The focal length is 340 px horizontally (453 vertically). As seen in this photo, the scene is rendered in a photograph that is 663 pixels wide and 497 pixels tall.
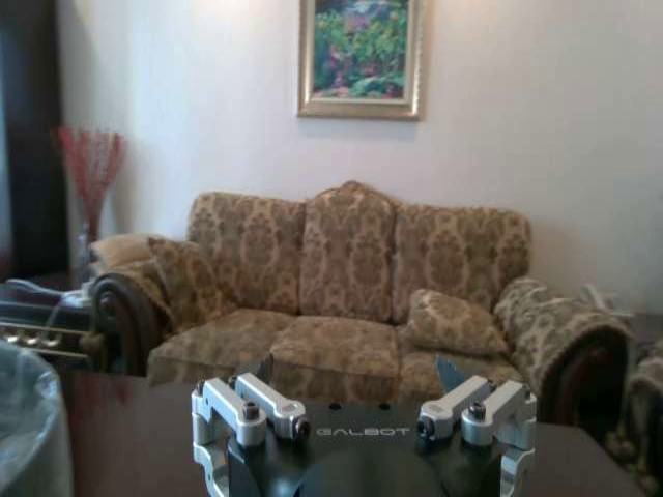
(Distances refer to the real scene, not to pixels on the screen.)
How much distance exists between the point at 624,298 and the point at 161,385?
2477 millimetres

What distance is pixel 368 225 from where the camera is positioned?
193.4cm

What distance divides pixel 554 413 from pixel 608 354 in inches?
9.80

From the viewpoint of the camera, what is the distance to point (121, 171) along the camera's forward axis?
2433 millimetres

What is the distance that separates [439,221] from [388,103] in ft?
2.272

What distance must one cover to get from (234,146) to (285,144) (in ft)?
1.173

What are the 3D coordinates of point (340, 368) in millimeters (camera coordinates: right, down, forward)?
(26, 339, 1343)

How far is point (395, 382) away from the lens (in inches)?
51.80

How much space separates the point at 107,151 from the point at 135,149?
0.612ft

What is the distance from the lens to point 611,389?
124.4 cm

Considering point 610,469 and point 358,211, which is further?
point 358,211

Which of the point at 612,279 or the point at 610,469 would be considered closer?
the point at 610,469

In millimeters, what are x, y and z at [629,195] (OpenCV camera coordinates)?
(1749, -263, 1973)

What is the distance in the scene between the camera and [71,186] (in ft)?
8.188

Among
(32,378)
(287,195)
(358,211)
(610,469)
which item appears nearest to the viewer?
(32,378)

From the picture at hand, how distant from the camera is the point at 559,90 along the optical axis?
1991mm

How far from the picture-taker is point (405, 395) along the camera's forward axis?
129.4cm

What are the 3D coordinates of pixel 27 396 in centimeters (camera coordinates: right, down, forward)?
(-27.4, 9.5, 30.0)

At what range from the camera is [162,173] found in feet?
7.846

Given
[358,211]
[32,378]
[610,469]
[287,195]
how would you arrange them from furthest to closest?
[287,195] > [358,211] > [610,469] > [32,378]

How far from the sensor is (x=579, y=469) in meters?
0.790

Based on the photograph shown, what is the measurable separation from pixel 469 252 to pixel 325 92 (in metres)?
1.175
